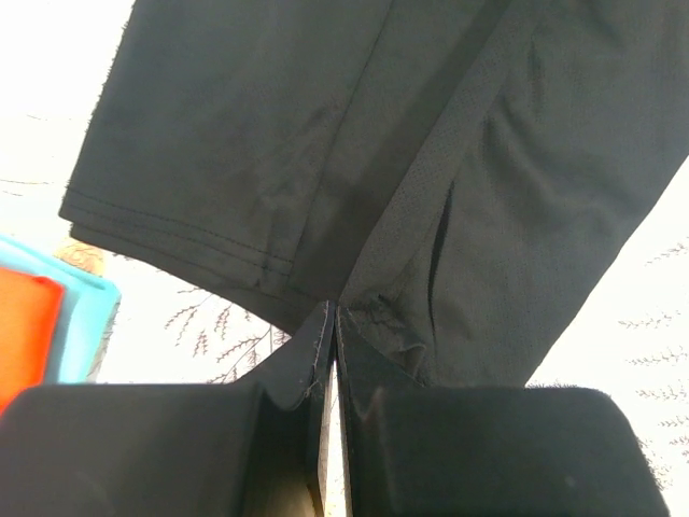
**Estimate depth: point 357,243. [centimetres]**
19 cm.

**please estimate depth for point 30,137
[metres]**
0.19 m.

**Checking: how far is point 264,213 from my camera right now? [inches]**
8 in.

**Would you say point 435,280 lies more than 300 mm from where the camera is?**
No.

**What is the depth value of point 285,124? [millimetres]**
185 mm.

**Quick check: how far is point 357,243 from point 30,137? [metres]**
0.16 m.

